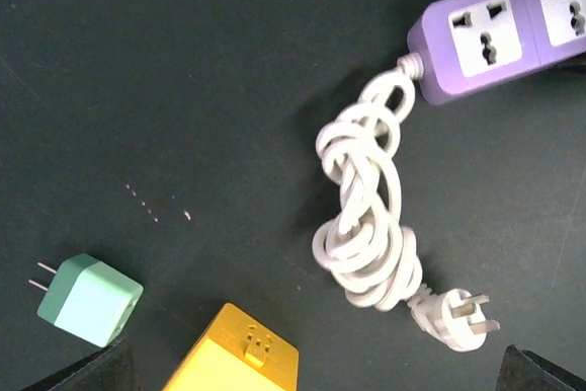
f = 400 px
<question>Does the extended centerline of the gripper come within 0.041 meters of the yellow cube socket?
A: Yes
B: No</question>
<answer>B: No</answer>
<question>How far is the yellow cube socket beyond where the jaws currently end, along the gripper axis?
A: 0.079 meters
B: 0.039 meters</question>
<answer>A: 0.079 meters</answer>
<question>Tell the distance of the fingers tips to the purple socket strip.
A: 0.186 meters
B: 0.288 meters</question>
<answer>A: 0.186 meters</answer>
